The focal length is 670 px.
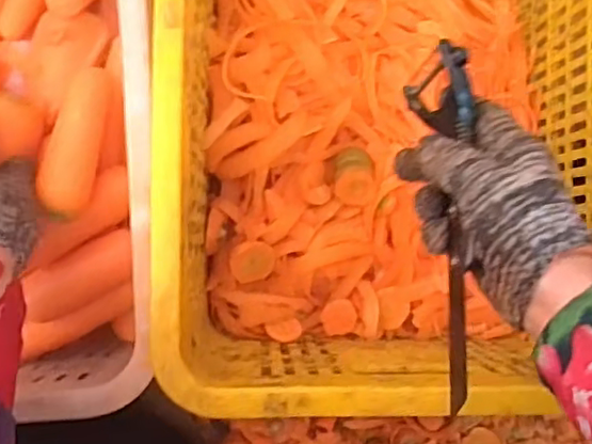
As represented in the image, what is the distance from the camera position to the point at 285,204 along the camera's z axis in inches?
23.89

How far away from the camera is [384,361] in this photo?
519 millimetres

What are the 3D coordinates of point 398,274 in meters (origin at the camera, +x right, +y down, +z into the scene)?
(0.099, 0.051, 0.645)

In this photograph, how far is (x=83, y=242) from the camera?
49.8cm

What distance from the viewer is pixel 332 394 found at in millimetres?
432

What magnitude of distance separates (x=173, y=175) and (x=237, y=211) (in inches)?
7.30

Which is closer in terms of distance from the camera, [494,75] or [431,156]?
[431,156]

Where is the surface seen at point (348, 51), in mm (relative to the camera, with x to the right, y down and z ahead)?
(49, -159, 626)

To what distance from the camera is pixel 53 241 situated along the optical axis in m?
0.486

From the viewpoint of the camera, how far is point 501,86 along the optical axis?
0.665 meters

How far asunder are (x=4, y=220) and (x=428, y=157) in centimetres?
24.0

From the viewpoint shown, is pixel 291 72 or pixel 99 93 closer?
pixel 99 93

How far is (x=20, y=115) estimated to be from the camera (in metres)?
0.478

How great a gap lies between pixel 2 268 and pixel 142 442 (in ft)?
0.784

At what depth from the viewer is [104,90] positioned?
490mm

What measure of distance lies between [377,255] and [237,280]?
0.452 ft

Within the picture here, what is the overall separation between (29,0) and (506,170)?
386 mm

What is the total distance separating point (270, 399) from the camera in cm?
42.8

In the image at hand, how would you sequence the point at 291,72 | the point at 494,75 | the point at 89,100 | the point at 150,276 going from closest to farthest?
the point at 150,276
the point at 89,100
the point at 291,72
the point at 494,75

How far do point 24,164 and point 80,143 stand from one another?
0.039 meters

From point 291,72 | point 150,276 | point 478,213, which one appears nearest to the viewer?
point 478,213

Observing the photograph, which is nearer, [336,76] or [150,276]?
[150,276]

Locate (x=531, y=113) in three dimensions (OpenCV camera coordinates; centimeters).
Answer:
(23.6, -10.9, 66.3)
